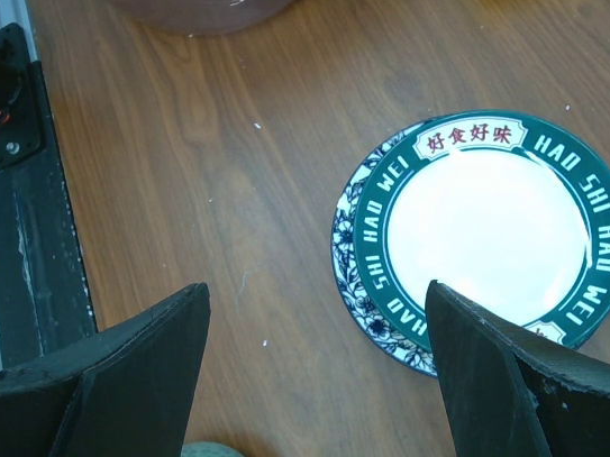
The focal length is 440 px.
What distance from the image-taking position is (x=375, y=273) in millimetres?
348

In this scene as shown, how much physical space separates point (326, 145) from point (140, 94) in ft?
0.760

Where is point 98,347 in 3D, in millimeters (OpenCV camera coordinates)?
(-42, 24, 91)

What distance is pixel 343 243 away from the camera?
1.195 feet

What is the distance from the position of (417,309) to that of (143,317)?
0.858ft

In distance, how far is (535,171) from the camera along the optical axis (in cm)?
34.2

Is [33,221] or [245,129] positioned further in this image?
[33,221]

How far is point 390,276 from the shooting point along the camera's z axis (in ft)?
1.140

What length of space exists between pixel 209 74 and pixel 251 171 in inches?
5.09

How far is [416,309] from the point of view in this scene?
0.336m

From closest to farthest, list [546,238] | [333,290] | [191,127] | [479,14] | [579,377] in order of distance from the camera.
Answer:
[579,377] < [546,238] < [333,290] < [479,14] < [191,127]

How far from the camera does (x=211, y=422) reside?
384 millimetres

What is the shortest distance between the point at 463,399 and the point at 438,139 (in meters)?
0.289

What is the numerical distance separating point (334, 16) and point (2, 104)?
398 millimetres

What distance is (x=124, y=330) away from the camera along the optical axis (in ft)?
0.329

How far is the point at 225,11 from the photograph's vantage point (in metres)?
0.483

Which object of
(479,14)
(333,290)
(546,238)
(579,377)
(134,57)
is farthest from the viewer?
(134,57)

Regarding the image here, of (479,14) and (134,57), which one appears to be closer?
(479,14)

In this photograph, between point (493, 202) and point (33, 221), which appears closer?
point (493, 202)

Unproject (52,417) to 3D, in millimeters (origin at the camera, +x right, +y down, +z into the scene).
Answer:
(-36, 27, 64)

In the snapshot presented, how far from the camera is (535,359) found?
3.10 inches

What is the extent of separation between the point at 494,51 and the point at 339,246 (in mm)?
230

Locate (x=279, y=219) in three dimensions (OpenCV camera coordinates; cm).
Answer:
(-2.4, -0.8, 41.5)
